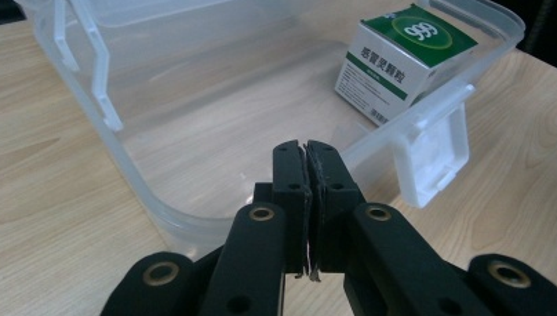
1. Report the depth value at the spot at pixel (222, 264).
5.6 centimetres.
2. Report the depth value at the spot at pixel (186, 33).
35.1 centimetres.
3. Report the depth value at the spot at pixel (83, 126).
24.6 centimetres.
